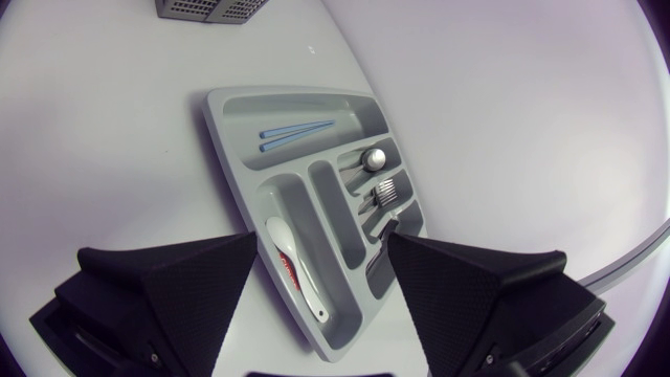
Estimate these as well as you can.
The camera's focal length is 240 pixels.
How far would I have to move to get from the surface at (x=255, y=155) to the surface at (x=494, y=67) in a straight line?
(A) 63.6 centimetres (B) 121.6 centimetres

(A) 63.6 centimetres

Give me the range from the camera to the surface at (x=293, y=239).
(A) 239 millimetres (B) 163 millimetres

(A) 239 millimetres

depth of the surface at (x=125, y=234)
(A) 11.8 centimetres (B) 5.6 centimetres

(A) 11.8 centimetres

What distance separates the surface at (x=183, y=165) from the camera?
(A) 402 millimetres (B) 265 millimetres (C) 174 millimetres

(C) 174 millimetres

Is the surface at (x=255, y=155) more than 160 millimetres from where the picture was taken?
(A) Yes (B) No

(A) Yes

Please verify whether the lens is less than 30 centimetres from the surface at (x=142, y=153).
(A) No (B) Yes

(B) Yes

